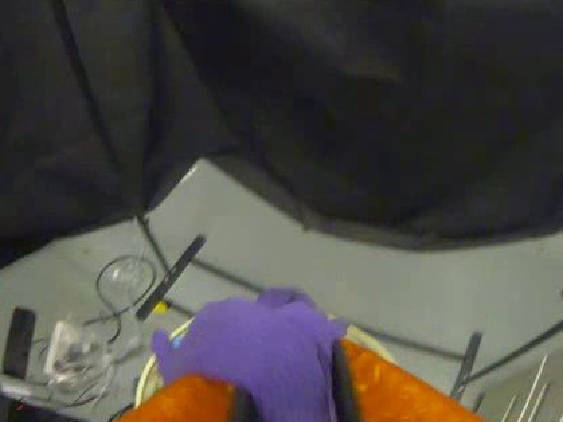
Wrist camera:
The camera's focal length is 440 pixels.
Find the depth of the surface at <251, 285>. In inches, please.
53.8 inches
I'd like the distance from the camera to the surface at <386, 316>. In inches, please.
48.1 inches
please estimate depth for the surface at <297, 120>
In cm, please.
110.0 centimetres
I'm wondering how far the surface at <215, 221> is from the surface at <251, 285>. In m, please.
0.335 metres
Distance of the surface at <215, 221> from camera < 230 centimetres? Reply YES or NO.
YES
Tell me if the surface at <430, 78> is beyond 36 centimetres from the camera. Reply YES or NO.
YES
